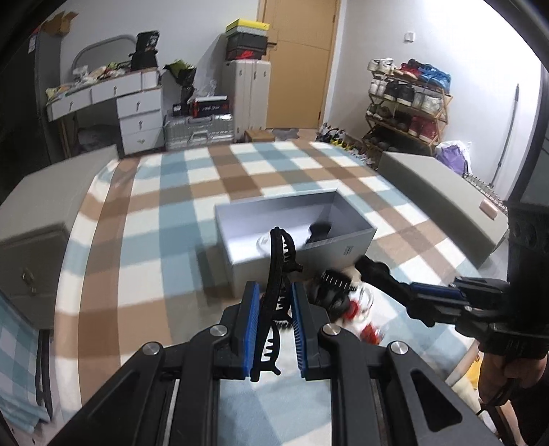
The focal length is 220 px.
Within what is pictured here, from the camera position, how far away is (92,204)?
1.033 feet

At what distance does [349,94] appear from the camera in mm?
1985

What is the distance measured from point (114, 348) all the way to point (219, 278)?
0.509 ft

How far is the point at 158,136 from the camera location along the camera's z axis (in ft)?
4.655

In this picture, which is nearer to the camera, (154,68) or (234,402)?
(234,402)

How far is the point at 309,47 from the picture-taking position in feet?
5.781

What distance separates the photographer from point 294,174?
485mm

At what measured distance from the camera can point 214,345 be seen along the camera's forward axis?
69 millimetres

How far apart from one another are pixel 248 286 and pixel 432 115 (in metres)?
1.590

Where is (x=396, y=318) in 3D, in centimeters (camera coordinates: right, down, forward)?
(15.2, 11.6, 22.6)

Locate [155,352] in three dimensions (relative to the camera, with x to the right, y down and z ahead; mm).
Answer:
(-43, 46, 61)

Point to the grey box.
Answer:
[295, 240]

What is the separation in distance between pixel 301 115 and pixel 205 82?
1130 millimetres

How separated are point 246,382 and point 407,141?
1775 millimetres

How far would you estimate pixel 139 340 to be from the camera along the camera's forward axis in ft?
0.575

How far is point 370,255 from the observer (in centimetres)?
30.9

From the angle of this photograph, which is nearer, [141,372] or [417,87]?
[141,372]
